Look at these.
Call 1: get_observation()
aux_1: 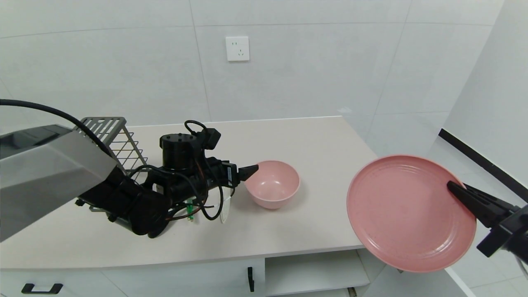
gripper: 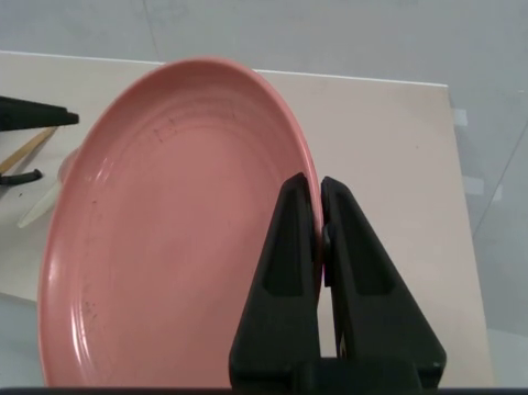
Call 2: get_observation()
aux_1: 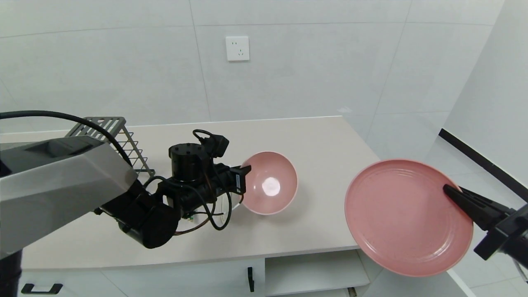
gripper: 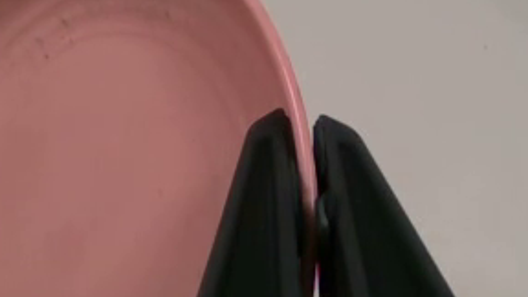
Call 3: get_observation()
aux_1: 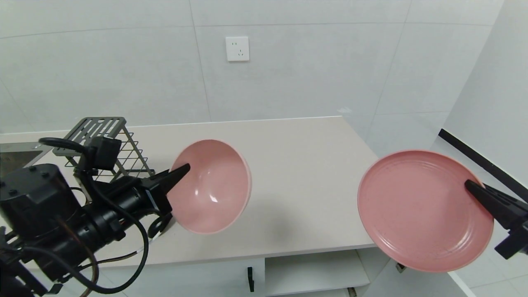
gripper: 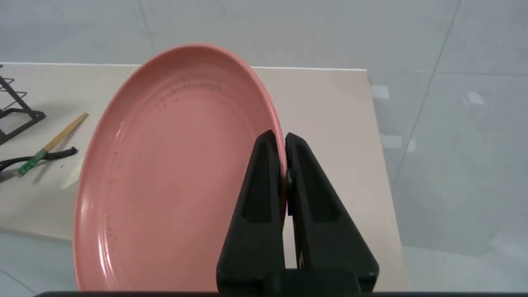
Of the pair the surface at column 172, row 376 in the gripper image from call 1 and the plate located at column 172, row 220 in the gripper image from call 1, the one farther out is the plate located at column 172, row 220 in the gripper image from call 1.
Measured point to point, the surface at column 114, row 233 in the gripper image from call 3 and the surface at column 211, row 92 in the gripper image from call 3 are 4.3 inches apart.
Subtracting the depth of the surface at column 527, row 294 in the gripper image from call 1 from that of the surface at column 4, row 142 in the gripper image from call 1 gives -16.1 inches.
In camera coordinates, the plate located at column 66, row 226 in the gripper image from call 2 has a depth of 6.5 inches.
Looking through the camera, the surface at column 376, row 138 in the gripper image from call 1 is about 18.5 inches away.
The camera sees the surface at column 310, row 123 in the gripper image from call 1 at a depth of 20.1 inches.
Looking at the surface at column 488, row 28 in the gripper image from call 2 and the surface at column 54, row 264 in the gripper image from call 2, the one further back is the surface at column 488, row 28 in the gripper image from call 2.
